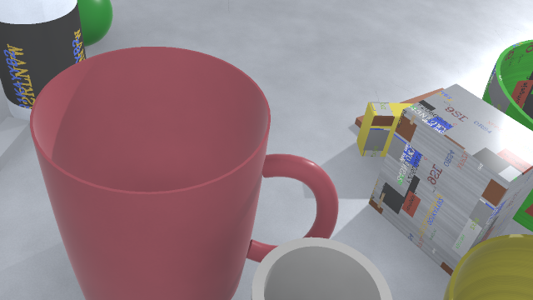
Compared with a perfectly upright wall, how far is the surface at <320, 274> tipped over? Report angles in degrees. roughly 4 deg
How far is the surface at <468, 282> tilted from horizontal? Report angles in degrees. roughly 63 deg
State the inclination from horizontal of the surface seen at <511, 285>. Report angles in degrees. roughly 54 deg
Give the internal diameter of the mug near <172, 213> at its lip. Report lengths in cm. roughly 9.2 cm
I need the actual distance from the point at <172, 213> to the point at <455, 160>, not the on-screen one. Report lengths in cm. roughly 15.3 cm
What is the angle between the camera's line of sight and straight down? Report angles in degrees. roughly 48 deg
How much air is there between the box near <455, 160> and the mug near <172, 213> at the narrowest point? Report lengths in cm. roughly 7.1 cm
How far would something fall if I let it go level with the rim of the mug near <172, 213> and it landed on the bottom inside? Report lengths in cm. roughly 10.5 cm
